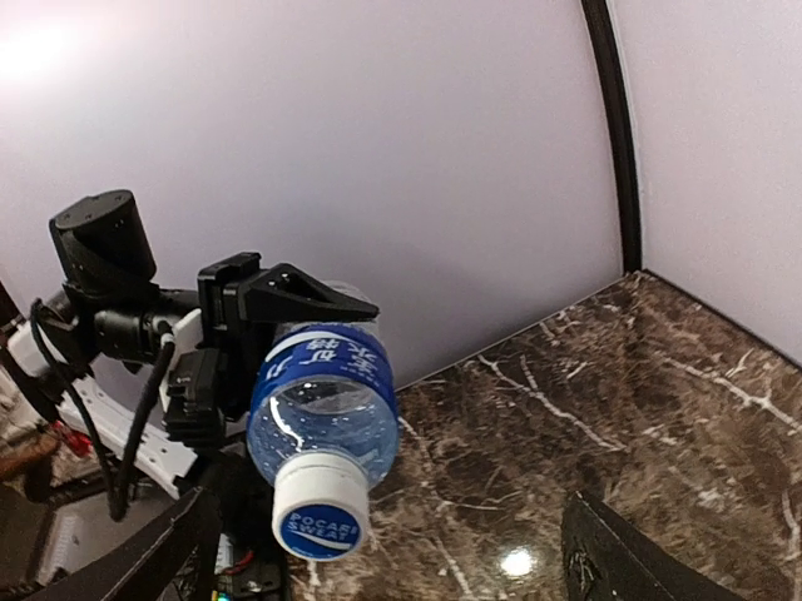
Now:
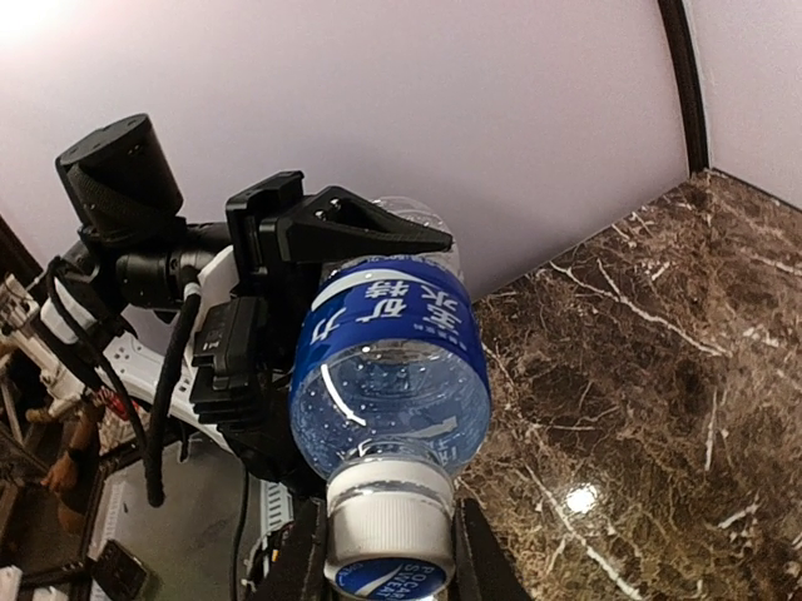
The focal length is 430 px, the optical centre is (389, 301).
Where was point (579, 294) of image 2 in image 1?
[500, 387]
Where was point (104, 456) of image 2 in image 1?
[56, 488]
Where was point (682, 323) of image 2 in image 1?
[589, 420]
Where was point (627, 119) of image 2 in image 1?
[564, 225]
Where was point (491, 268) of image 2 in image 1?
[426, 355]
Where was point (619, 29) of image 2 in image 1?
[565, 142]
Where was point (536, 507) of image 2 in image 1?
[440, 572]
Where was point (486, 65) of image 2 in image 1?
[435, 175]
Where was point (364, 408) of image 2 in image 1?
moved
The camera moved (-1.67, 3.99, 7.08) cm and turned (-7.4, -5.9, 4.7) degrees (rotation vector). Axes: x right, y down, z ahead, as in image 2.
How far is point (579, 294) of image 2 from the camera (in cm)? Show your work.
Same point in image 1: (500, 387)
Lens distortion: too large to triangulate
Depth ≈ 51.0 cm
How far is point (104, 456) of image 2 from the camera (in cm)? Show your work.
Same point in image 1: (56, 488)
Lens distortion: too large to triangulate
Depth ≈ 72.3 cm
